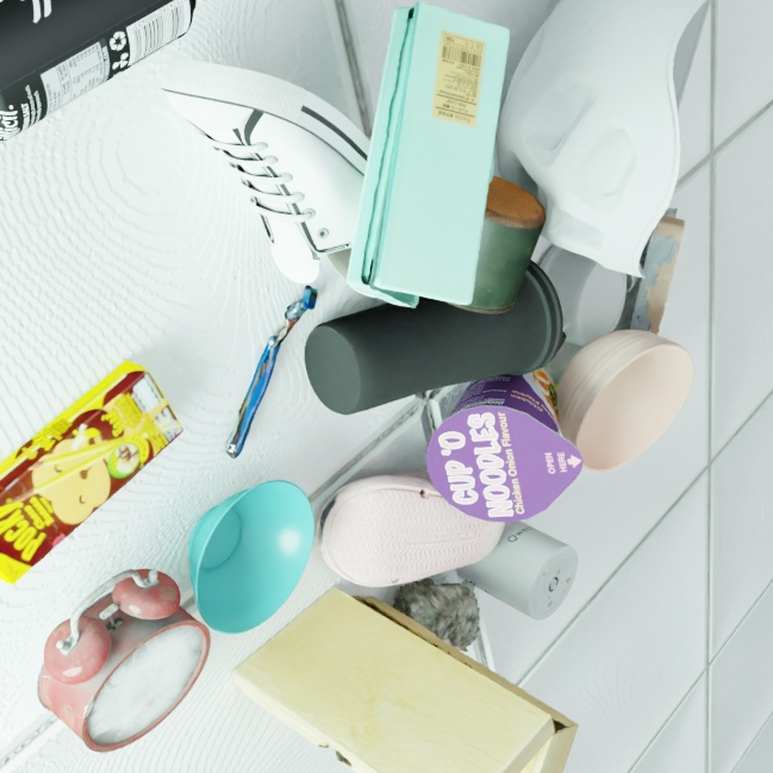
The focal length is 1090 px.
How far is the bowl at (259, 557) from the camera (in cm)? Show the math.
Opposite edges: (251, 487), (251, 629)
Real size across the line of sight ~ 10.7 cm
Apparent size = 629 - 487 = 142 px
Depth = focal length * real size / apparent size = 1090 * 10.7 / 142 = 82.1 cm
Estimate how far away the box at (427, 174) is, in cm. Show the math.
Opposite edges: (456, 12), (406, 307)
Real size across the line of sight ~ 19.3 cm
Apparent size = sqrt((456 - 406)**2 + (307 - 12)**2) = 299 px
Depth = focal length * real size / apparent size = 1090 * 19.3 / 299 = 70.4 cm
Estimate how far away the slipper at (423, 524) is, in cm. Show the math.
Opposite edges: (320, 531), (503, 531)
Real size across the line of sight ~ 16.8 cm
Apparent size = 503 - 320 = 183 px
Depth = focal length * real size / apparent size = 1090 * 16.8 / 183 = 100.1 cm
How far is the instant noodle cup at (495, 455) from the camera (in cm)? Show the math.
Opposite edges: (426, 461), (584, 461)
Real size across the line of sight ~ 14.3 cm
Apparent size = 584 - 426 = 158 px
Depth = focal length * real size / apparent size = 1090 * 14.3 / 158 = 98.7 cm
